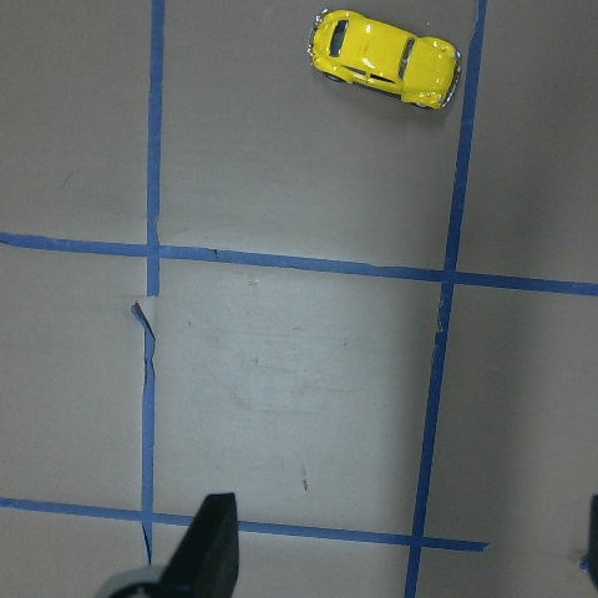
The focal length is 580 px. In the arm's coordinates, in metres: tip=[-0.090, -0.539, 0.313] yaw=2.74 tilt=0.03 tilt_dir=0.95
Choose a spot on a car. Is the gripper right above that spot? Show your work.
Car: pixel (354, 49)
Where the gripper would land: (384, 316)
Gap right in the picture ≈ -0.019 m
Gap up in the picture ≈ 0.201 m
Picture right, in the arm's axes = (cos(yaw), sin(yaw)) = (cos(2.74), sin(2.74)) = (-0.920, 0.391)
Picture up, in the arm's axes = (-sin(yaw), cos(yaw)) = (-0.391, -0.920)
Move = gap right * picture right + gap up * picture up = -0.019 * (-0.920, 0.391) + 0.201 * (-0.391, -0.920) = (-0.061, -0.192) m
Target = tip + move = (-0.090, -0.539) + (-0.061, -0.192) = (-0.151, -0.731) m
Distance to move = sqrt((-0.061)^2 + (-0.192)^2) = 0.201 m
Lined up (within 0.02 m)? 0.201 >= 0.02, so no
